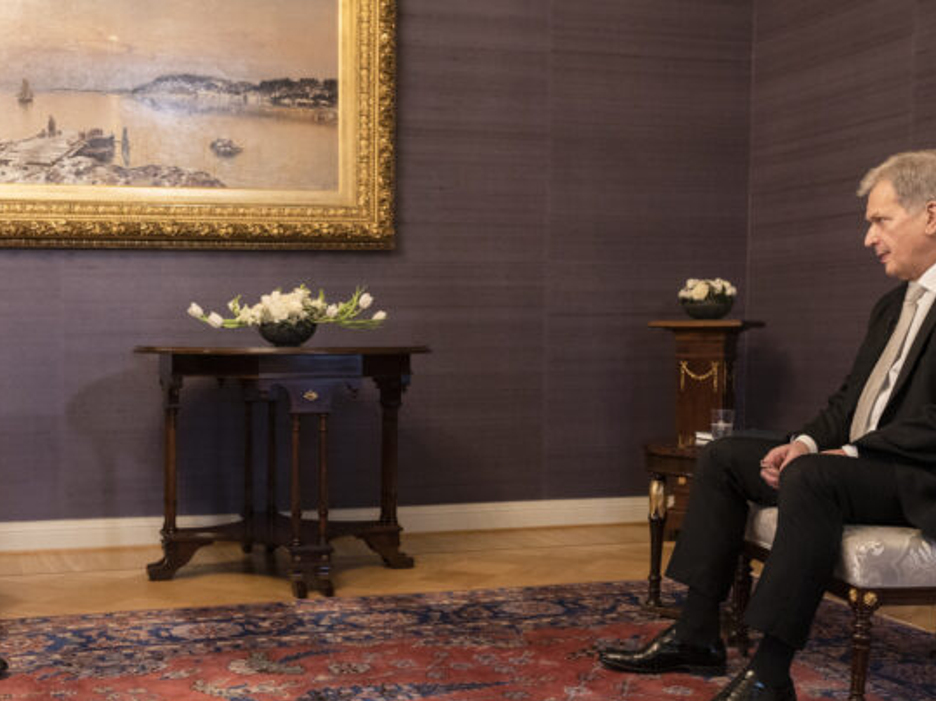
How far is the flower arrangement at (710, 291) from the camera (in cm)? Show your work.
Edge pixels: (678, 291), (737, 290)
Actual span: about 25.9 cm
Span in pixels = sqrt((737 - 678)^2 + (291 - 290)^2) = 59 px
Focal length: about 1120 px
Depth = focal length * actual span / span in pixels = 1120 * 25.9 / 59 = 491.7 cm
